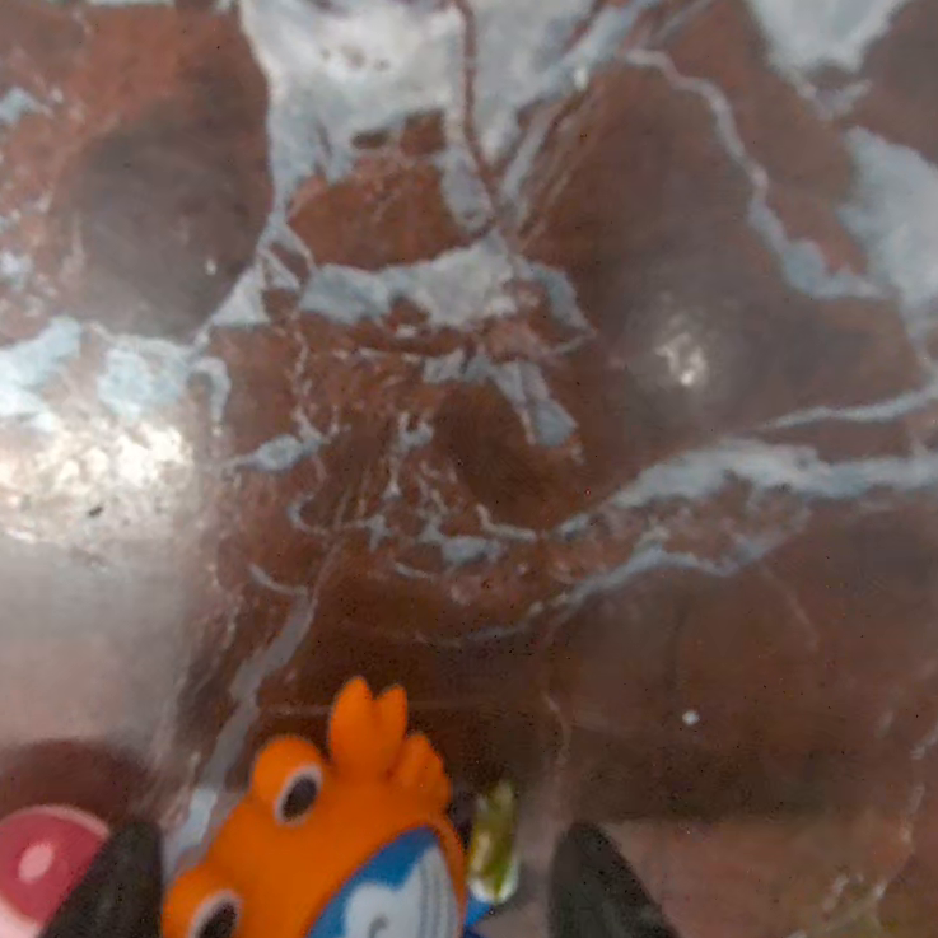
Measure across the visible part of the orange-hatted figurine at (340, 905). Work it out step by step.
Physical size ≈ 3.0 cm
Opposite edges: (171, 889), (464, 918)
Size in pixels = sqrt((464 - 171)^2 + (918 - 889)^2) = 294 px
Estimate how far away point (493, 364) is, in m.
0.08
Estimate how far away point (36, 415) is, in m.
0.09
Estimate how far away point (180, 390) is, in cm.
8.6
